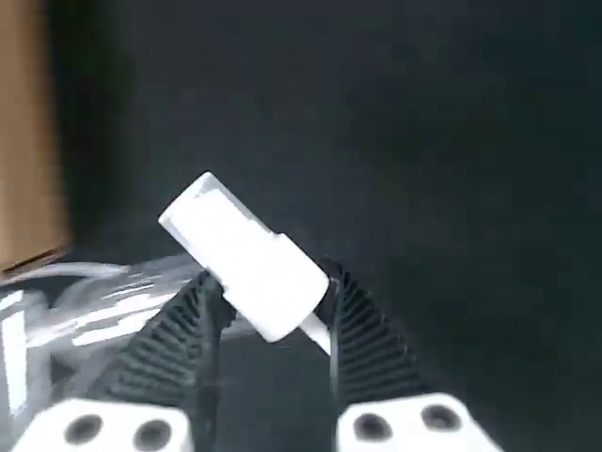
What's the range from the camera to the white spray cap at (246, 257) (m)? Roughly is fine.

0.12m

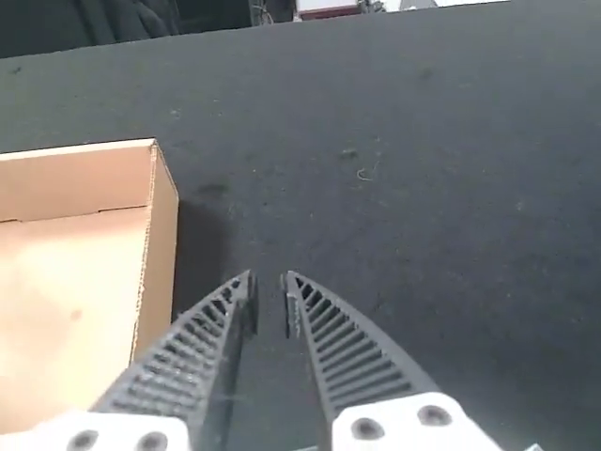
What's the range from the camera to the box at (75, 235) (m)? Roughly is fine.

0.26m

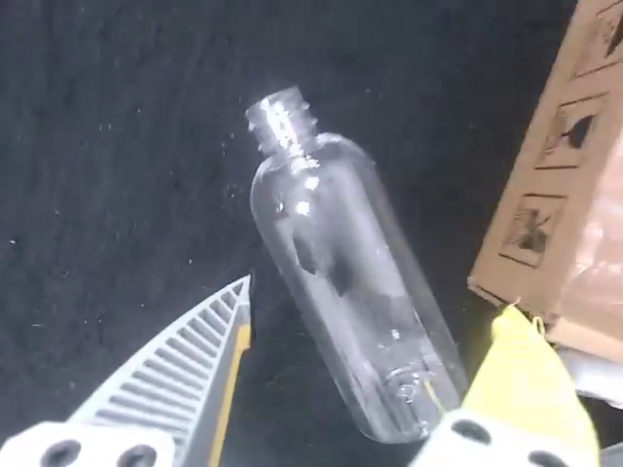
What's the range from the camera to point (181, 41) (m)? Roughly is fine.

0.16m

